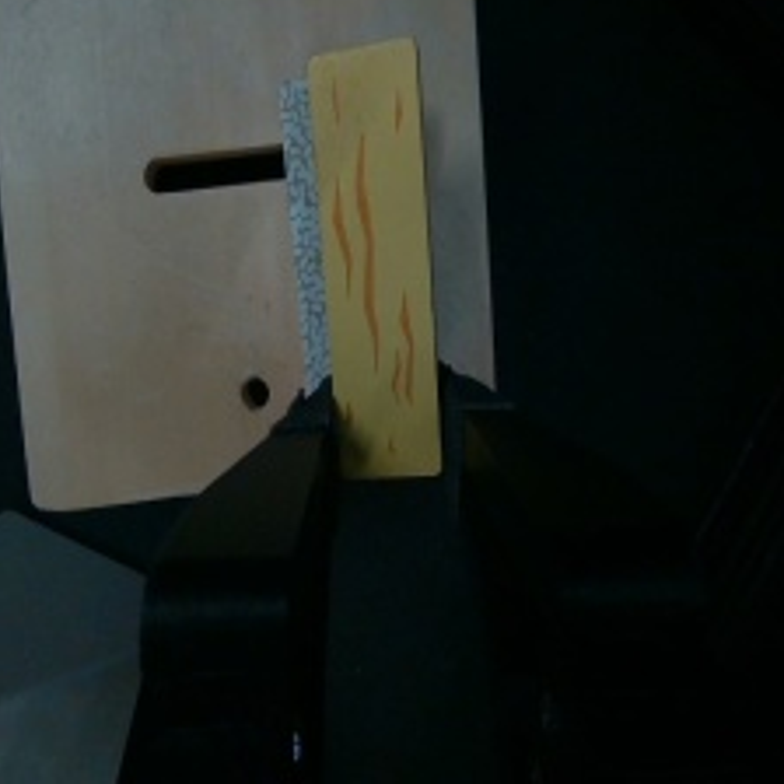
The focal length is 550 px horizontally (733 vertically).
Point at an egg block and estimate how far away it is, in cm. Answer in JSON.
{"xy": [376, 222], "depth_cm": 11.9}
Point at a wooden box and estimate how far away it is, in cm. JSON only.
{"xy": [141, 204], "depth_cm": 16.5}
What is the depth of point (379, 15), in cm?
16.4
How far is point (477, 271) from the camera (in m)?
0.17
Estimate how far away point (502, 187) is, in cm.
29.3
